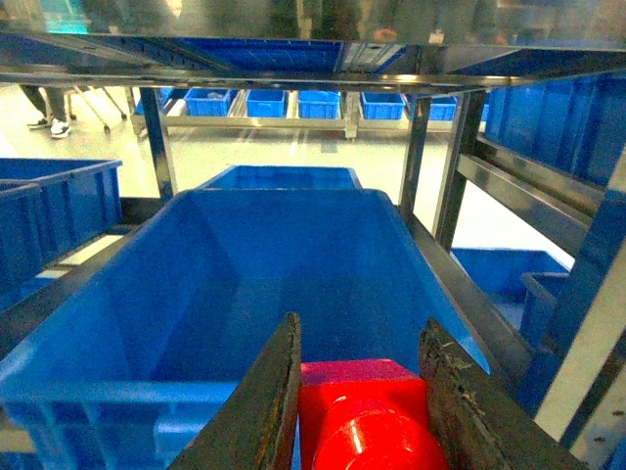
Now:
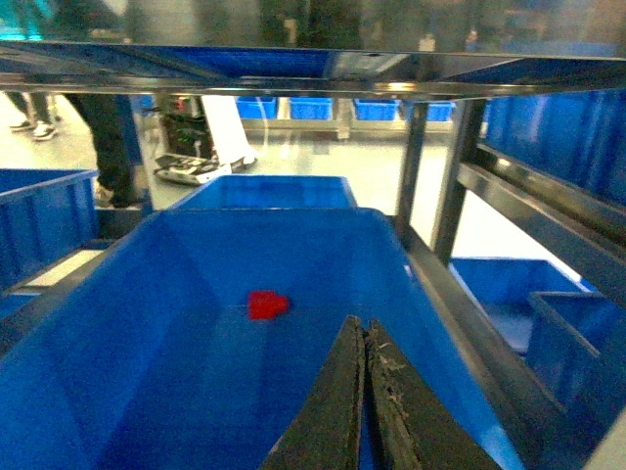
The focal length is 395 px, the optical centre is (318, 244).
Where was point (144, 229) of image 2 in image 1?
[173, 206]
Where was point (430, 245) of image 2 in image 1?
[432, 233]
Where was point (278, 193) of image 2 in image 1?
[289, 183]
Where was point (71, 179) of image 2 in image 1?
[99, 168]
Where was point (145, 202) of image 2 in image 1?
[165, 191]
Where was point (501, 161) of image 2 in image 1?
[498, 152]
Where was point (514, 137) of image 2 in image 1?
[510, 131]
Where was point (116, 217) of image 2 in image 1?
[138, 205]
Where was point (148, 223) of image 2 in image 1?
[176, 201]
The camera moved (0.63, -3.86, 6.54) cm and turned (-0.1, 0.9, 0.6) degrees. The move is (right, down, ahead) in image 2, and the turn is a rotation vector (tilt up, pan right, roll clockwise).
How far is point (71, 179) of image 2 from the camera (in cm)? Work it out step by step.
In image 1: (99, 168)
Lens distortion: small
Without the rotation = (99, 168) rotated by (0.1, -0.9, -0.6) degrees = (90, 169)
Disparity in x = 90 - 71 = 19 px
Pixels from centre = 90 - 318 = -228 px
Depth = (focal length × move right - pixels from centre × move ahead) / disparity = (395 × 0.63 - (-228) × 6.54) / 19 = (248.85 - (-1491.12)) / 19 = 1739.97 / 19 = 91.6 cm
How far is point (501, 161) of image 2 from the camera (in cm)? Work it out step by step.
In image 1: (498, 152)
Lens distortion: small
Without the rotation = (498, 152) rotated by (0.1, -0.9, -0.6) degrees = (490, 150)
Disparity in x = 490 - 501 = -11 px
Pixels from centre = 490 - 318 = 172 px
Depth = (focal length × move right - pixels from centre × move ahead) / disparity = (395 × 0.63 - 172 × 6.54) / (-11) = (248.85 - 1124.88) / (-11) = -876.03 / (-11) = 79.6 cm
